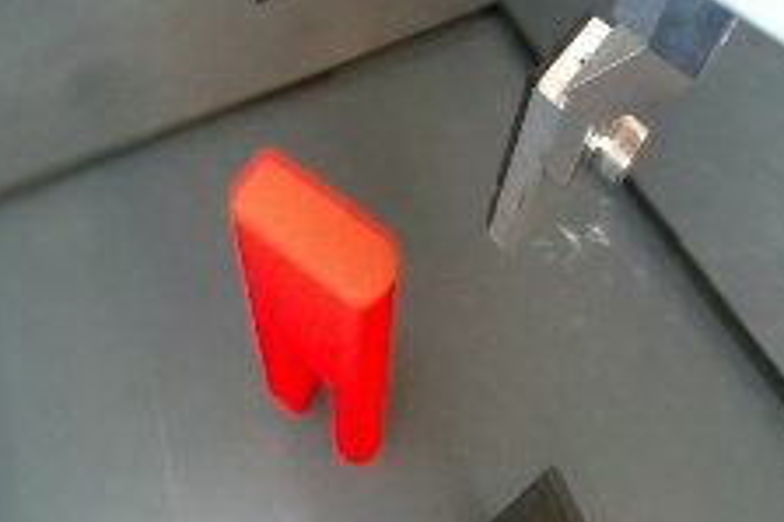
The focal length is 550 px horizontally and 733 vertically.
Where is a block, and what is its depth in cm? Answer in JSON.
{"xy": [320, 278], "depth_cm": 15.1}
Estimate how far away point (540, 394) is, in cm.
23.9
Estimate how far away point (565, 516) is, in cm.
18.1
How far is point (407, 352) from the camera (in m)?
0.249
